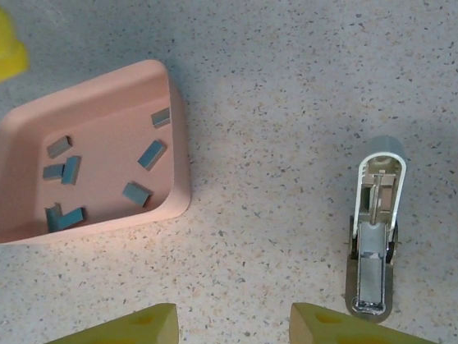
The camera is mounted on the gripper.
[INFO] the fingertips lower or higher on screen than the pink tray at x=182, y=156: lower
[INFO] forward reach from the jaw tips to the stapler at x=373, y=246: 91 millimetres
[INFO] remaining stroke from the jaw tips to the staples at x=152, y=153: 200 millimetres
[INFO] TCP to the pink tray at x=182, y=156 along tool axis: 175 millimetres
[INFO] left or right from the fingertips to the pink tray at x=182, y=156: left
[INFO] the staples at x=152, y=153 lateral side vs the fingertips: left
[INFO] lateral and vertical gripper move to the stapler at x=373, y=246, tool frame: right 84 millimetres, then down 37 millimetres
